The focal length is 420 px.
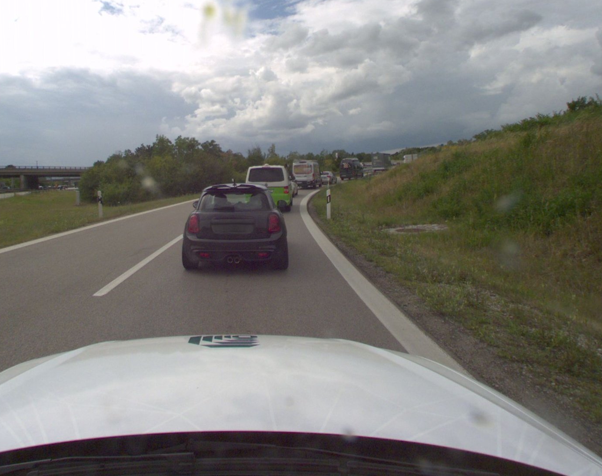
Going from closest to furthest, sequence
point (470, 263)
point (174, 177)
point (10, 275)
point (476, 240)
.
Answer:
point (10, 275) → point (470, 263) → point (476, 240) → point (174, 177)

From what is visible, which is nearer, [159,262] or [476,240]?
[159,262]

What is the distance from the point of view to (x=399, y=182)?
24.4m

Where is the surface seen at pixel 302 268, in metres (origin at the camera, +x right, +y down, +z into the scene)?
(-0.06, 0.47, 7.10)

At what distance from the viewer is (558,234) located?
9391 mm

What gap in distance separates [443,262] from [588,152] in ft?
21.9

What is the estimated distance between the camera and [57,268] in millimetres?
6706

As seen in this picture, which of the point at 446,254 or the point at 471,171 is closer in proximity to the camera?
the point at 446,254

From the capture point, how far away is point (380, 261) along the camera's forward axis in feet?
26.3

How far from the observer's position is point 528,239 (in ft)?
31.8

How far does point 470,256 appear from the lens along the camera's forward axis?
9017 mm

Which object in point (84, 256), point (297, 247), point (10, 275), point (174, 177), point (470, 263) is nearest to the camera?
point (10, 275)

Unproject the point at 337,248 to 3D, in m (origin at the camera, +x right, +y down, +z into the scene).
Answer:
(0.65, 0.18, 9.17)

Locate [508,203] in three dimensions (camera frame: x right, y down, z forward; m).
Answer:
(4.66, -0.87, 11.03)

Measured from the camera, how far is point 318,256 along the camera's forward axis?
811cm

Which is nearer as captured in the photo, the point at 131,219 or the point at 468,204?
the point at 468,204

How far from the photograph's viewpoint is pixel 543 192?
37.4 ft

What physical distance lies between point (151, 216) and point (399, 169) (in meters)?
19.7

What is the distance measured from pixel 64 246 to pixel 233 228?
15.8 ft

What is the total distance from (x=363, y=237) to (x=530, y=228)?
3.38 meters

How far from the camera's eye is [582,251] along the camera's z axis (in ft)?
28.6

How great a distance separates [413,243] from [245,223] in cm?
454

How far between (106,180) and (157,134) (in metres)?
19.1
